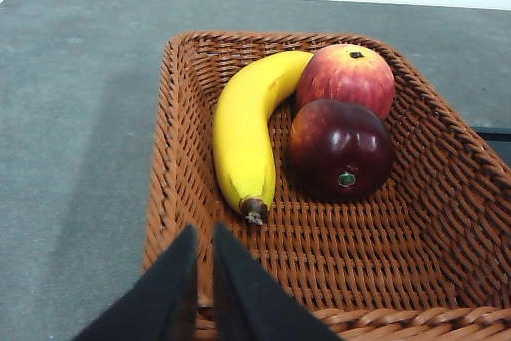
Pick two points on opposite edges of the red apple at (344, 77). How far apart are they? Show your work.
Real span ≈ 6.4 cm
Endpoints: (303, 71), (395, 86)
Span in pixels = √((395 − 303)² + (86 − 71)²) = 93 px
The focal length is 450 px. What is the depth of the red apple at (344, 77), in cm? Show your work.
Depth = focal length × real span ÷ span in pixels = 450 × 6.4 ÷ 93 = 31.0 cm
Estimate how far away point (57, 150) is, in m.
0.342
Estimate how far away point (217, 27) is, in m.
0.575
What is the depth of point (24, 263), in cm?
25.3
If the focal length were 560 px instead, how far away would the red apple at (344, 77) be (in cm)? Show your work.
Depth = focal length × real span ÷ span in pixels = 560 × 6.4 ÷ 93 = 38.5 cm
